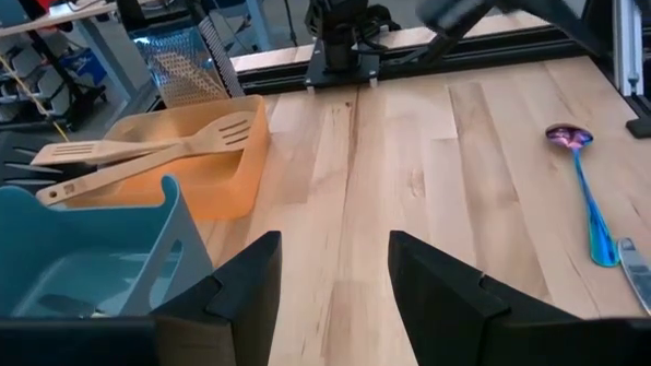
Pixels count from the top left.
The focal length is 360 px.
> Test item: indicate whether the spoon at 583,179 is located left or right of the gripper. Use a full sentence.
Measured against the claw, the spoon at 583,179 lies right.
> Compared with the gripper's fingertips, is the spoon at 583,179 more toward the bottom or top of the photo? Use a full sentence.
The spoon at 583,179 is nearer the top of the photo than the gripper's fingertips.
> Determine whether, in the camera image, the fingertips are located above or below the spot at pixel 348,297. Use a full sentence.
In the camera image, the fingertips are above the spot at pixel 348,297.
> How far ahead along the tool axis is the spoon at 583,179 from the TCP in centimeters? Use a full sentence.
Measured along the approach axis, the fingertips are short of the spoon at 583,179 by 24.6 cm.
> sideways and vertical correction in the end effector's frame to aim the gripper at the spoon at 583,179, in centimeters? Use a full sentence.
The alignment correction needed for the spoon at 583,179 in gripper coordinates is 27.6 cm right and 6.0 cm down.
